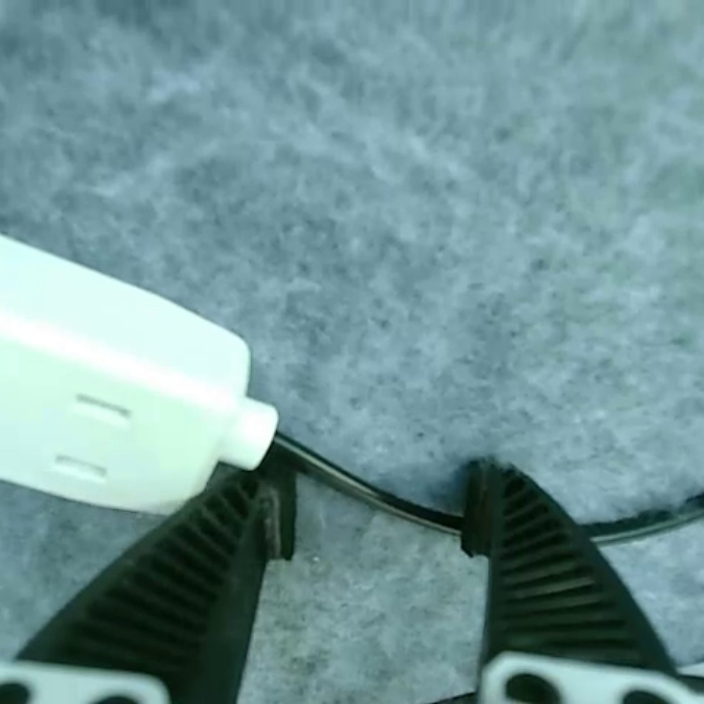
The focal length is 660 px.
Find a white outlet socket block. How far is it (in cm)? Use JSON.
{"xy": [47, 387], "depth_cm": 8.9}
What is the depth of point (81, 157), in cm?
9.4
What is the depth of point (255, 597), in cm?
10.7
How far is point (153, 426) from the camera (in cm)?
9.4
